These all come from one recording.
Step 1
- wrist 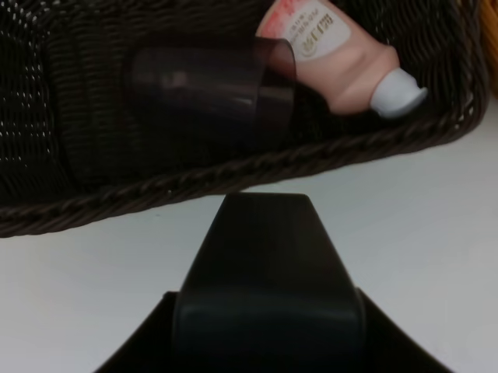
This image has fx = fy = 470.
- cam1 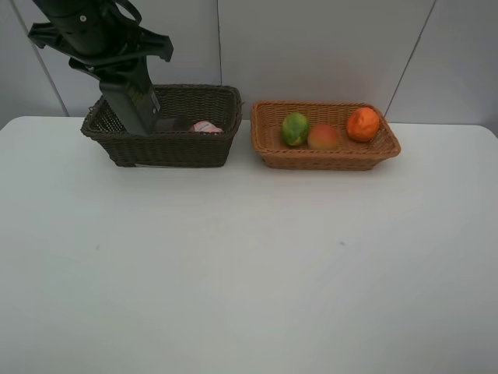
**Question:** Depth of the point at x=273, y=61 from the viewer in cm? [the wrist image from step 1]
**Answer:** 24.7 cm

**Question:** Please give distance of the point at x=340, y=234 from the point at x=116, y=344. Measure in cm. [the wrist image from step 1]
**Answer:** 25.2 cm

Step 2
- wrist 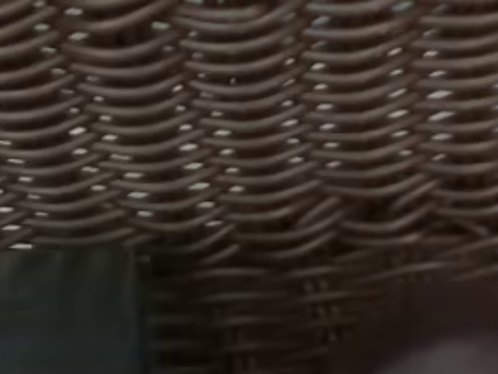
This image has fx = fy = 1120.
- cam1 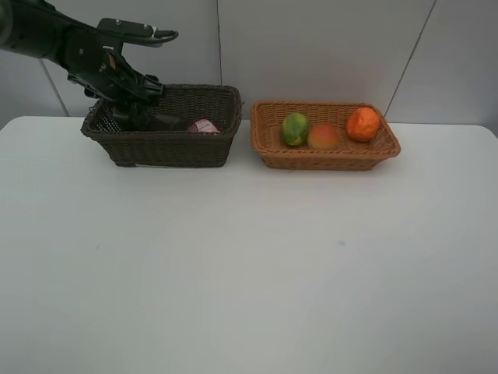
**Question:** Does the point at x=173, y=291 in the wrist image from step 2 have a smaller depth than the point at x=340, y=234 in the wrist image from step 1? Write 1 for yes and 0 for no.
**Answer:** 1

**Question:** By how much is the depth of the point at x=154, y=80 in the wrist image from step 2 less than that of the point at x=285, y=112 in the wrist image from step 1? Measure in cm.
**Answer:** 6.2 cm

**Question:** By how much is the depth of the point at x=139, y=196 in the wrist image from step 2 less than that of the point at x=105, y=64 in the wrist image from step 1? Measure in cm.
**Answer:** 9.0 cm

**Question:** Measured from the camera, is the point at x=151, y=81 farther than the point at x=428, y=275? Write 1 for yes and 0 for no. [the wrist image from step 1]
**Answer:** 0

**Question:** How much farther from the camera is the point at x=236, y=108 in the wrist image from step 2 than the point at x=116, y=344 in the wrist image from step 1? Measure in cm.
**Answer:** 12.1 cm

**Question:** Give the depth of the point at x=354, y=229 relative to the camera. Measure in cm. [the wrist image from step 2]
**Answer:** 23.2 cm

